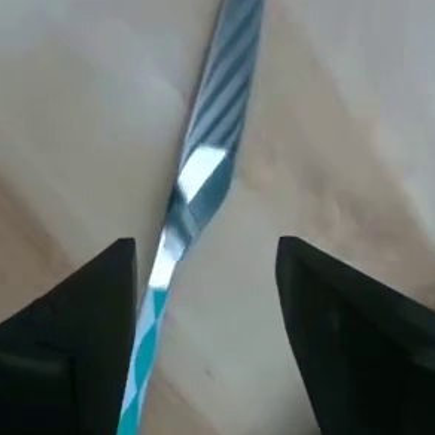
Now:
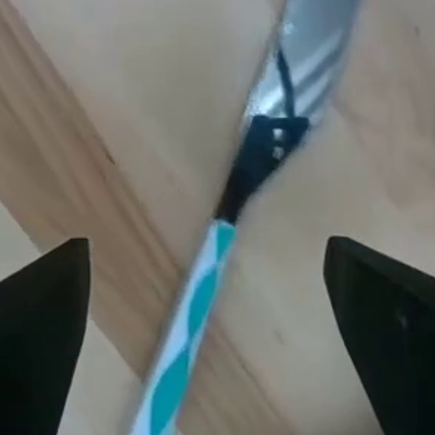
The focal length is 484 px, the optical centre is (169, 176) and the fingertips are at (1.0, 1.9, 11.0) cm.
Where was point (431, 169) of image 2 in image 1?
[315, 215]
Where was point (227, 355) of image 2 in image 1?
[167, 394]
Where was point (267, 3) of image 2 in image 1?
[178, 88]
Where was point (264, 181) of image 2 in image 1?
[191, 241]
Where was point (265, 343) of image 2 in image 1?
[198, 380]
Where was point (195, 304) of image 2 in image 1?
[140, 359]
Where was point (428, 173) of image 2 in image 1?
[312, 219]
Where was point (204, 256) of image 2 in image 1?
[144, 316]
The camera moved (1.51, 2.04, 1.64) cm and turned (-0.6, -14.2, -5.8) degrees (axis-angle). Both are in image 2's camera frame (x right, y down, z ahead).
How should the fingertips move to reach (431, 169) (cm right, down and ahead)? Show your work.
Match in image 1: (315, 215)
Lens distortion: small
With the camera's turn undone = (315, 215) rotated by (0.6, 14.2, 5.8) degrees = (454, 237)
Shift in y = 237 − 169 = 68 px
Pixels from centre = 237 − 176 = 61 px
Depth = (focal length × move down − pixels from centre × move ahead) / shift = (484 × 2.04 − 61 × 1.64) / 68 = (987.36 − 100.04) / 68 = 887.32 / 68 = 13.0 cm
Right of the camera = (x − centre x) × depth / focal length = (431 − 169) × 13.0 / 484 = 7.0 cm
Down from the camera = (y − centre y) × depth / focal length = (169 − 176) × 13.0 / 484 = -0.2 cm
From the fingertips = (right, down, depth) − fingertips = (7.0, -0.2, 13.0) − (1.0, 1.9, 11.0) = (6.0, -2.1, 2.0) cm
Between the fingers? no
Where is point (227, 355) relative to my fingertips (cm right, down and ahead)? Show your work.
Match in image 1: (167, 394)
Lens distortion: small
With the camera's turn undone = (167, 394) rotated by (0.6, 14.2, 5.8) degrees = (266, 398)
Shift in y = 398 − 355 = 43 px
Pixels from centre = 398 − 176 = 222 px
Depth = (focal length × move down − pixels from centre × move ahead) / shift = (484 × 2.04 − 222 × 1.64) / 43 = (987.36 − 364.08) / 43 = 623.28 / 43 = 14.5 cm
Right of the camera = (x − centre x) × depth / focal length = (227 − 169) × 14.5 / 484 = 1.7 cm
Down from the camera = (y − centre y) × depth / focal length = (355 − 176) × 14.5 / 484 = 5.4 cm
From the fingertips = (right, down, depth) − fingertips = (1.7, 5.4, 14.5) − (1.0, 1.9, 11.0) = (0.7, 3.5, 3.5) cm
Between the fingers? no
